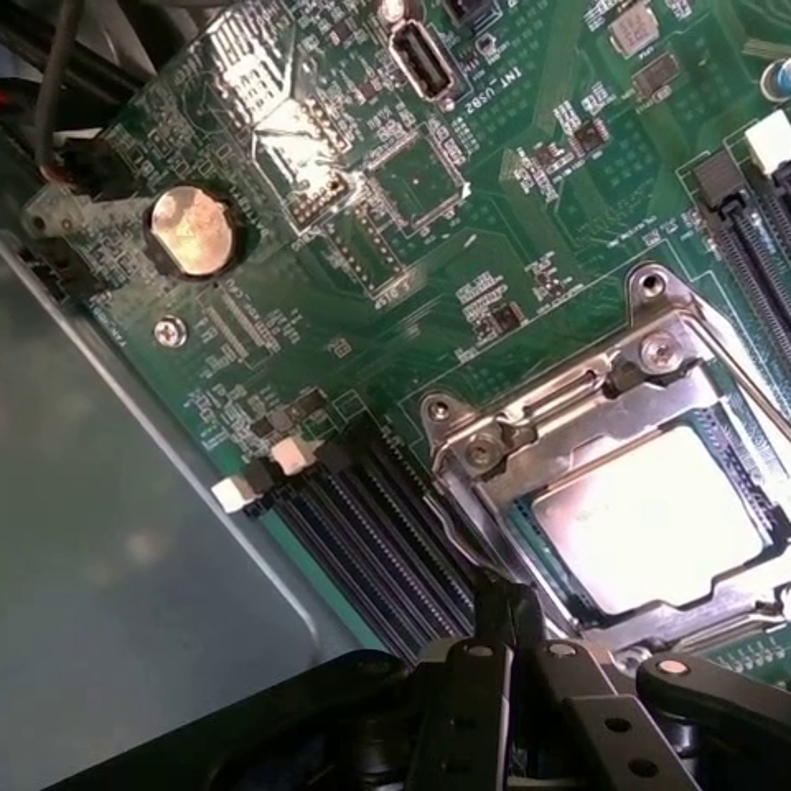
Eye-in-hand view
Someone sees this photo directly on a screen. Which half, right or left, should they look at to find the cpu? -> right
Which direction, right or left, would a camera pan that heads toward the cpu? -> right
